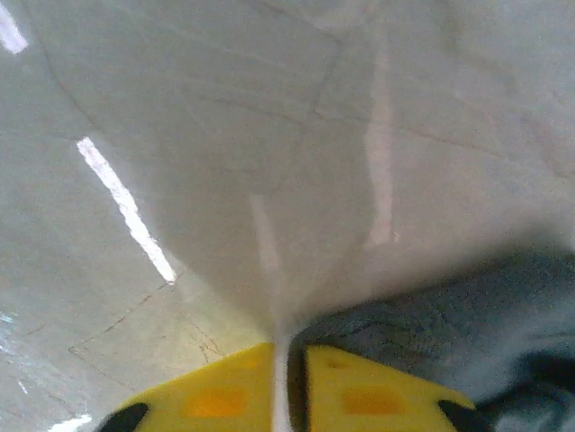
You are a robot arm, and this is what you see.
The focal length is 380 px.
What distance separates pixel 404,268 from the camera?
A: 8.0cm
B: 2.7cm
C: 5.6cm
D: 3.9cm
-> A: 8.0cm
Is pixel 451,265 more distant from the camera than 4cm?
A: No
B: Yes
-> B: Yes
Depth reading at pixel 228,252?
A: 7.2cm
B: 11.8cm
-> A: 7.2cm
